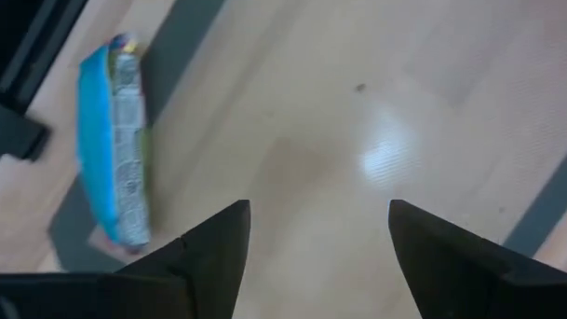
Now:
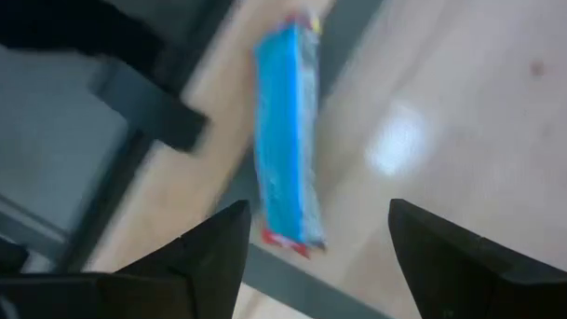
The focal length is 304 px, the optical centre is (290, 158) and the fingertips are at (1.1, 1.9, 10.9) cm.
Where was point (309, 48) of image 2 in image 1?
[125, 65]
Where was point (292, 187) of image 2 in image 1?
[106, 192]
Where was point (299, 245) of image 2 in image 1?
[133, 250]
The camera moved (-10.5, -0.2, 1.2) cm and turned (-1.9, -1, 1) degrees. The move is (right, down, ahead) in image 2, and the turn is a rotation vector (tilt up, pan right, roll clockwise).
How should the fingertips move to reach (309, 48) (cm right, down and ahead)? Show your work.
Match in image 1: (125, 65)
Lens distortion: small
With the camera's turn undone = (125, 65) rotated by (1.9, 1, -1) degrees = (128, 58)
Parallax in x = 128 - 309 = -181 px
Pixels from centre = 128 - 290 = -162 px
Depth = (focal length × move right - pixels from centre × move ahead) / parallax = (304 × (-10.5) - (-162) × 1.2) / (-181) = (-3192 - (-194.4)) / (-181) = -2997.6 / (-181) = 16.6 cm
Right of the camera = (x - centre x) × depth / focal length = (309 - 290) × 16.6 / 304 = 1.0 cm
Down from the camera = (y - centre y) × depth / focal length = (48 - 158) × 16.6 / 304 = -6.0 cm
From the fingertips = (right, down, depth) - fingertips = (1.0, -6.0, 16.6) - (1.1, 1.9, 10.9) = (-0.1, -7.9, 5.7) cm
Between the fingers? no
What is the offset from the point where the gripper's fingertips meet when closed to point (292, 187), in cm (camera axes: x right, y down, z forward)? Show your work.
Match in image 1: (106, 192)
Lens distortion: small
With the camera's turn undone = (106, 192) rotated by (1.9, 1, -1) degrees = (114, 185)
Parallax in x = 114 - 292 = -178 px
Pixels from centre = 114 - 290 = -176 px
Depth = (focal length × move right - pixels from centre × move ahead) / parallax = (304 × (-10.5) - (-176) × 1.2) / (-178) = (-3192 - (-211.2)) / (-178) = -2980.8 / (-178) = 16.7 cm
Right of the camera = (x - centre x) × depth / focal length = (292 - 290) × 16.7 / 304 = 0.1 cm
Down from the camera = (y - centre y) × depth / focal length = (187 - 158) × 16.7 / 304 = 1.6 cm
From the fingertips = (right, down, depth) - fingertips = (0.1, 1.6, 16.7) - (1.1, 1.9, 10.9) = (-1.0, -0.3, 5.8) cm
Between the fingers? no
